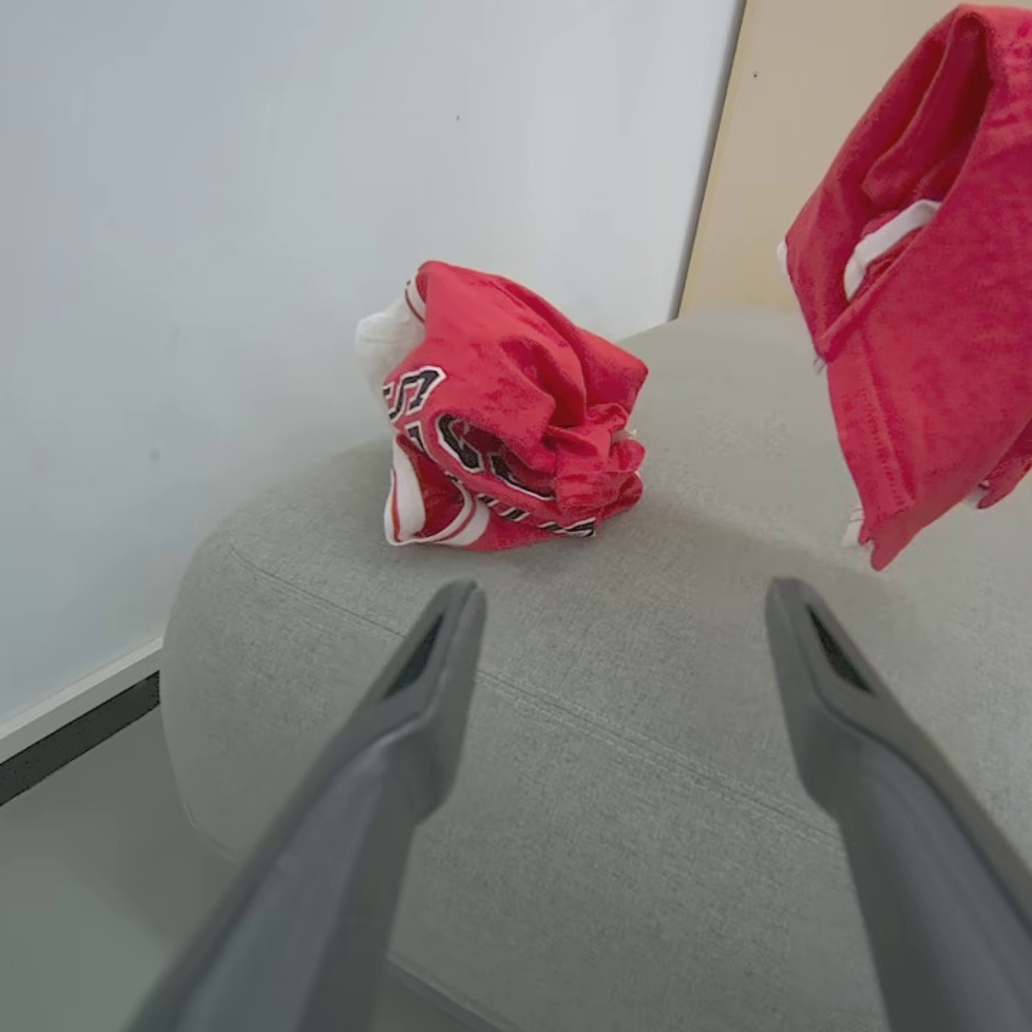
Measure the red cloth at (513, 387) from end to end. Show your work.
Physical size ≈ 15.3 cm
Endpoints: (510, 547), (515, 283)
Size in pixels = √((515 - 510)² + (547 - 283)²) = 264 px
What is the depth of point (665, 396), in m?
0.606
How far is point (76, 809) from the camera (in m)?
0.573
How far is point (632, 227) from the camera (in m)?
1.264
